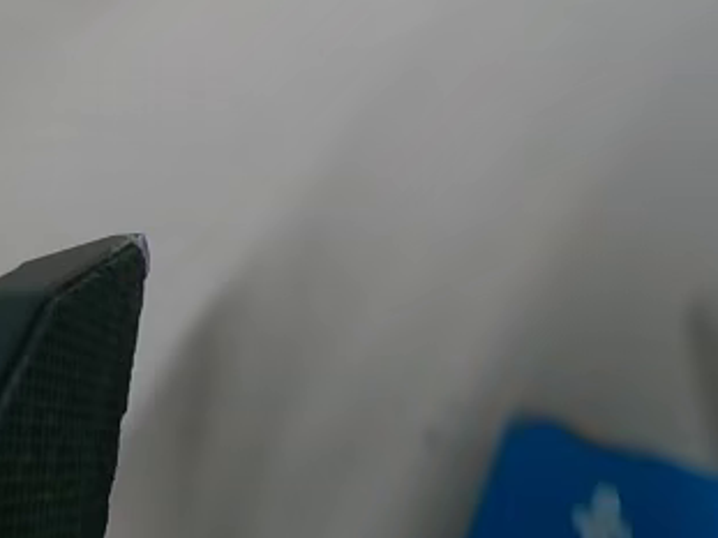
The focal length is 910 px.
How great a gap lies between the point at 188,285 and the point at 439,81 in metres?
0.06

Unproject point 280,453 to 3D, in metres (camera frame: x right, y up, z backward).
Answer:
(-0.011, -0.025, -0.127)

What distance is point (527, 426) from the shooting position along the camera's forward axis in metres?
0.12

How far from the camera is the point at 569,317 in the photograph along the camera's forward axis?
13.4 centimetres

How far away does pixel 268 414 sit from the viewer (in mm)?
130

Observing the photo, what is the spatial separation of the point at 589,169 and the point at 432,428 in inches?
1.99

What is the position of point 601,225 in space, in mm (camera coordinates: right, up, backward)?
(38, 7, -142)

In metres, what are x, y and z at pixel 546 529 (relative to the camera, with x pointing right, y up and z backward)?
(0.022, -0.031, -0.112)

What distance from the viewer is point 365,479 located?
125 mm

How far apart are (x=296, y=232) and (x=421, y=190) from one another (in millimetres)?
21

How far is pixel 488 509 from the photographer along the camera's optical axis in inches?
4.51

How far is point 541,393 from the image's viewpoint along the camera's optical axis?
0.13m

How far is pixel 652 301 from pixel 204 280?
6.7cm

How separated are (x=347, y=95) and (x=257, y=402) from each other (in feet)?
0.19

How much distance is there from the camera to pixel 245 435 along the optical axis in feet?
0.42

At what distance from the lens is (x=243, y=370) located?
134mm

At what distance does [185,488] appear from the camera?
125 millimetres

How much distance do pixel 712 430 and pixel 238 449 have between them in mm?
63
